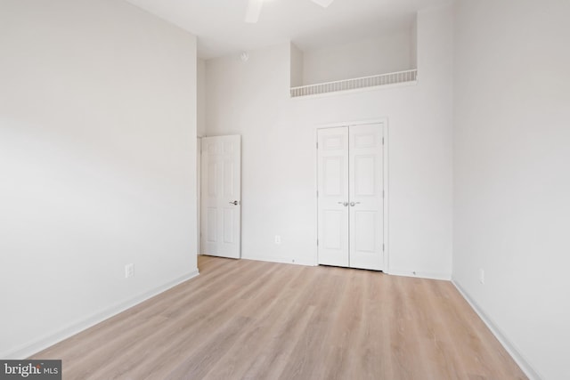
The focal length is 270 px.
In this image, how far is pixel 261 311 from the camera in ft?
8.84

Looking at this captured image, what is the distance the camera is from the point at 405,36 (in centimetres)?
414

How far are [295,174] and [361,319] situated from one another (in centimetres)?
235

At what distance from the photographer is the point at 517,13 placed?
1.97 meters

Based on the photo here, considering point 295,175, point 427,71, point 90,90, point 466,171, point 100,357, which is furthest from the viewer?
point 295,175

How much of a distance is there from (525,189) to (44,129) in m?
3.60

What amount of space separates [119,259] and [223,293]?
3.77 ft

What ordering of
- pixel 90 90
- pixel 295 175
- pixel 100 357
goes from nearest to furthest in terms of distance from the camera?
pixel 100 357
pixel 90 90
pixel 295 175

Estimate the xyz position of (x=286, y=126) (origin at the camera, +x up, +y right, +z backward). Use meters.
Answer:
(1.01, 0.02, -4.35)

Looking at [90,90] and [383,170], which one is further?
[383,170]

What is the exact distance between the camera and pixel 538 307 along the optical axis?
5.58ft

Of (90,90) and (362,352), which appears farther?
(90,90)

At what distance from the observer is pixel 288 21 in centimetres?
368

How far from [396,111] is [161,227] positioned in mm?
3407

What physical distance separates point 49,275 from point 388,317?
9.67 feet

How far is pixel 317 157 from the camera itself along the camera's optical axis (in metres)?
4.18

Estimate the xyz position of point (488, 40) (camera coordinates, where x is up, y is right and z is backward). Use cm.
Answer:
(134, 182, -245)

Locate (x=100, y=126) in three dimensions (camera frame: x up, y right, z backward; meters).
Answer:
(0.60, -1.76, -2.60)

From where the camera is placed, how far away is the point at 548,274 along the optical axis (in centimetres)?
161

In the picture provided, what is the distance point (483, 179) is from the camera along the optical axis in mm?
2578

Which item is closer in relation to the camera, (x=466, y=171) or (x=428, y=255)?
(x=466, y=171)

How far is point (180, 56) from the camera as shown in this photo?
3592mm

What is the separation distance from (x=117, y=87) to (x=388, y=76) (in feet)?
12.1
